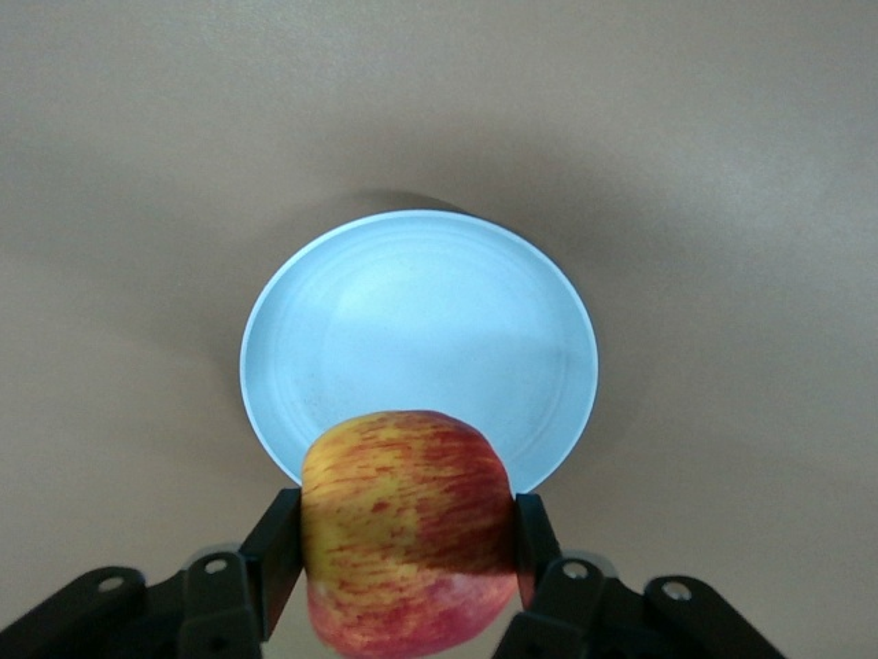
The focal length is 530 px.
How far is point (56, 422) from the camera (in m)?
0.33
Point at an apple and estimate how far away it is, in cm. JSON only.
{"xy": [408, 527], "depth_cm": 13.1}
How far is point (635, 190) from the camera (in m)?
0.28
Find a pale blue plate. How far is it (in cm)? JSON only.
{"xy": [419, 330], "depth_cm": 30.8}
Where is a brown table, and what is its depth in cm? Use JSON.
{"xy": [137, 165], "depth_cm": 26.9}
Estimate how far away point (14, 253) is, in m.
0.28
